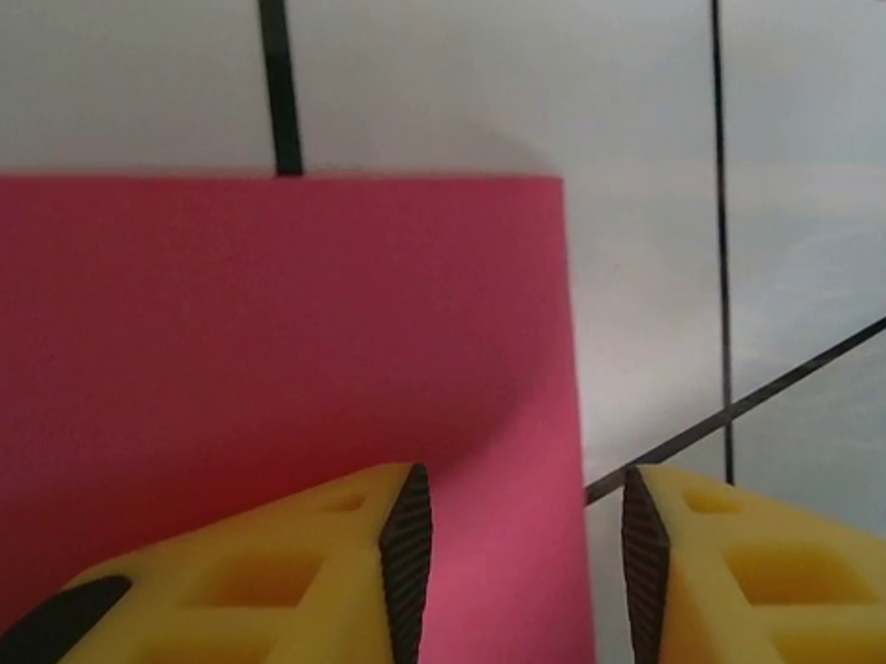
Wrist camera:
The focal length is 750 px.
range to the paper near (168, 355) from gripper tips	5 centimetres
